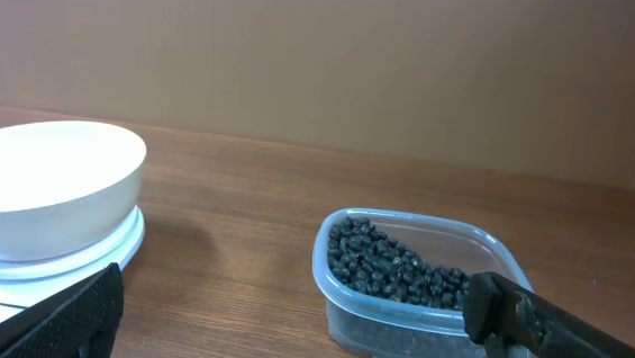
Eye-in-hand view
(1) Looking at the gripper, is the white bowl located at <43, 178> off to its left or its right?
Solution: left
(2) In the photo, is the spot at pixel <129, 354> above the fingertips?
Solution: no
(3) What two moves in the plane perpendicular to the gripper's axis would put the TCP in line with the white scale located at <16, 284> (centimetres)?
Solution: 22.4 cm left / 13.8 cm down
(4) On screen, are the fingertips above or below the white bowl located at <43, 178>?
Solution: below
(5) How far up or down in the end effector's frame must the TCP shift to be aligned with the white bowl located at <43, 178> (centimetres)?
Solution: 10.3 cm down
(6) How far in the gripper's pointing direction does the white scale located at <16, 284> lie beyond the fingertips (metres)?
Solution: 0.141 m
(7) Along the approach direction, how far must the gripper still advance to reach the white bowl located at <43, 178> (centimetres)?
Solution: 25.1 cm
